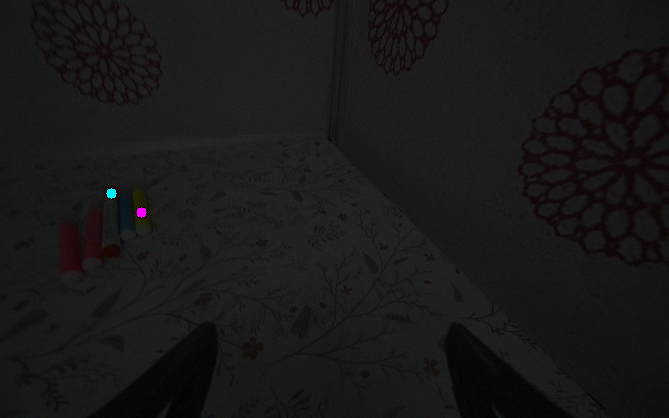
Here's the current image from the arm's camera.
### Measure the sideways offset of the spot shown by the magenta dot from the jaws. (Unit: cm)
26.1 cm left

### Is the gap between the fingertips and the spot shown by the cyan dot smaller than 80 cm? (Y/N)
Y

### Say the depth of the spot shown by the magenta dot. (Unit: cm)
Roughly 32.3 cm

